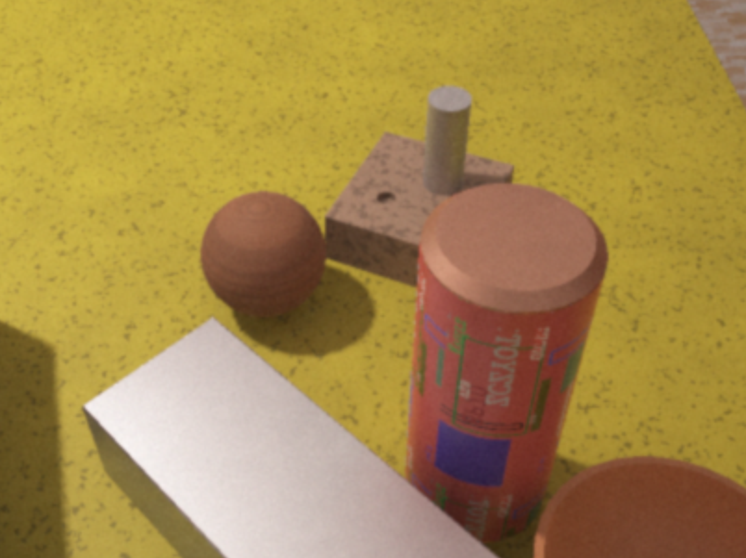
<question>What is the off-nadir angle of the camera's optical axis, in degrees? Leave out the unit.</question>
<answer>44</answer>
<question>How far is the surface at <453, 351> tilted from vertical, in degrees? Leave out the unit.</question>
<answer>0</answer>
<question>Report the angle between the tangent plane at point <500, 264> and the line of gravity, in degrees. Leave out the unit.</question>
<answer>90</answer>
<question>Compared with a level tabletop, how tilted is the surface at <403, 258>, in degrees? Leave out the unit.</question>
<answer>90</answer>
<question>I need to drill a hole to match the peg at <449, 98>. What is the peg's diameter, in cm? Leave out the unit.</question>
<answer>1.9</answer>
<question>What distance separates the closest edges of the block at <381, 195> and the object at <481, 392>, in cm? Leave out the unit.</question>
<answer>7.0</answer>
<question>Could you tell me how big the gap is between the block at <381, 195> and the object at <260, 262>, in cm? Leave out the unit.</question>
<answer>0.9</answer>
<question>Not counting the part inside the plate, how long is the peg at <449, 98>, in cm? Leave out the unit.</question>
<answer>4.9</answer>
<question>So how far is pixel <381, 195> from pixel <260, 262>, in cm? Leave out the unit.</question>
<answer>8.5</answer>
